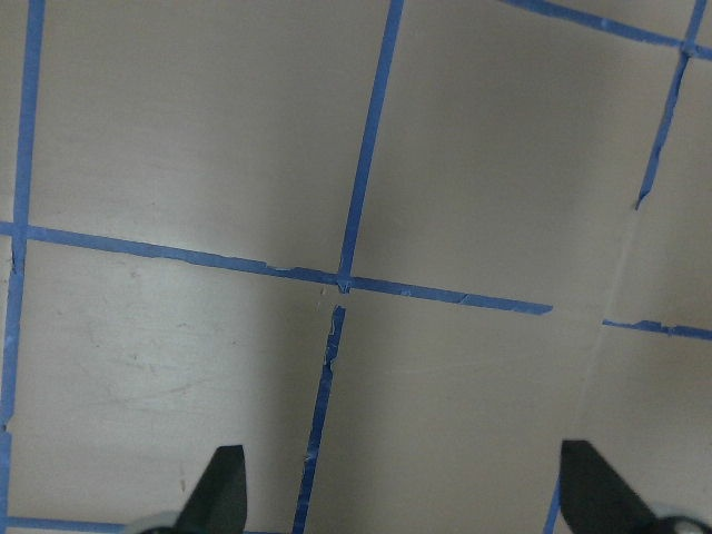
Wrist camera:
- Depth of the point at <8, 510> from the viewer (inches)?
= 16.2
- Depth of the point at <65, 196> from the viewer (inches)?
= 14.6
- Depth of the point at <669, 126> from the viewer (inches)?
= 17.1
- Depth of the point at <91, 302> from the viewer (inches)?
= 15.3
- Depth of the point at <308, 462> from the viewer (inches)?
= 17.5
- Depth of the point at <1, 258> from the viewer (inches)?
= 14.7
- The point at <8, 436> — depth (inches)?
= 15.7
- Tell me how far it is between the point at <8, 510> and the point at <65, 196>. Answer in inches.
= 10.2
